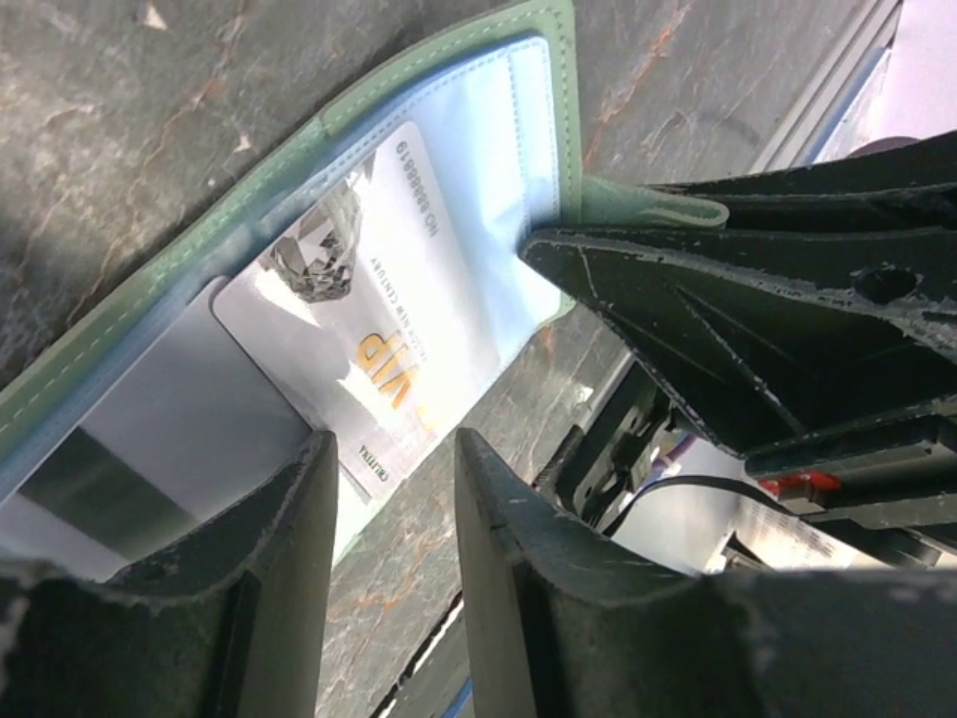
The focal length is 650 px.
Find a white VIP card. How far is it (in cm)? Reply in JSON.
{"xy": [349, 310], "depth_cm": 13.9}
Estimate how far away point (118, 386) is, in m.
0.11
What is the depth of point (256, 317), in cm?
12.3
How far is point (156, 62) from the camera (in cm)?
9.7
